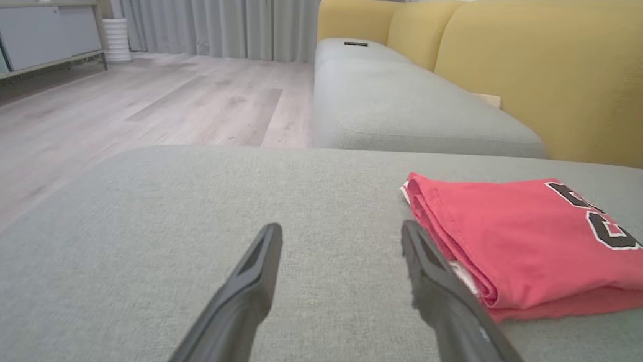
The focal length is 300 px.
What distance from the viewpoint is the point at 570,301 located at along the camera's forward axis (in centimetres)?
21.1

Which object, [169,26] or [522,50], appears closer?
[522,50]

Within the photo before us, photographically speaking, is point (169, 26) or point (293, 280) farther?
point (169, 26)

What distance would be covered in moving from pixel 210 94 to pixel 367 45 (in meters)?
1.129

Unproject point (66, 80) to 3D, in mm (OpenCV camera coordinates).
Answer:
(-1848, -730, 2285)

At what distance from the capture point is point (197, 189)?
35.1cm

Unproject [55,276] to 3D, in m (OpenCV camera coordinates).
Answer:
(-0.211, 0.075, 0.238)

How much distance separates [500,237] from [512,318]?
6.2cm

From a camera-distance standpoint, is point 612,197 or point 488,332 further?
point 612,197

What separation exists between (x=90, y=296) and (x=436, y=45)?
1817 millimetres

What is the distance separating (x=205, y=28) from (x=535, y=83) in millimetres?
3614

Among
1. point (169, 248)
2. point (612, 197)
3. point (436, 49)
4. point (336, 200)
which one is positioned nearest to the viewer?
point (169, 248)

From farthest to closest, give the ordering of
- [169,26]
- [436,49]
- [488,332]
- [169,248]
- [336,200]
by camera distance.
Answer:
[169,26] → [436,49] → [336,200] → [169,248] → [488,332]

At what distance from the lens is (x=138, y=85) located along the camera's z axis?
228.1 centimetres

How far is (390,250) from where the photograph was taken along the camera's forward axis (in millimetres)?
266

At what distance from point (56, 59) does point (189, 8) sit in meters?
1.768

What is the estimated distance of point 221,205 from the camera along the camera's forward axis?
1.051 ft

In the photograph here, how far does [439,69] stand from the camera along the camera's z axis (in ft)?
5.181

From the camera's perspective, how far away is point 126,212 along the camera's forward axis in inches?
12.31

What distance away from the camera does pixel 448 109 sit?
0.787 meters

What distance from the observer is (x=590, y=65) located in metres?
0.671

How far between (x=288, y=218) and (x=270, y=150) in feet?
0.635

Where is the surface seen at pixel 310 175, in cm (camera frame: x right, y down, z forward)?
(-1.4, -0.7, 38.8)
